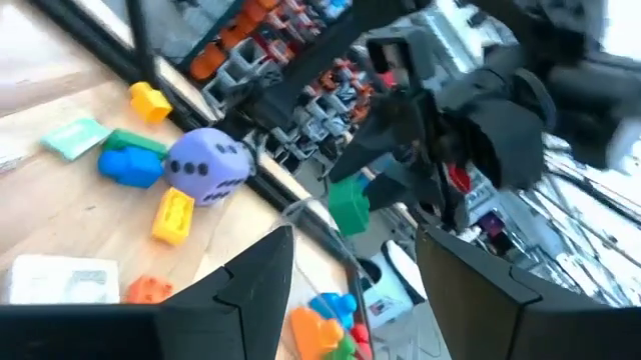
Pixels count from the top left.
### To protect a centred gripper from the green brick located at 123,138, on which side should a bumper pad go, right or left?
Left

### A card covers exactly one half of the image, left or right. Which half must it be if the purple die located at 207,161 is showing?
Right

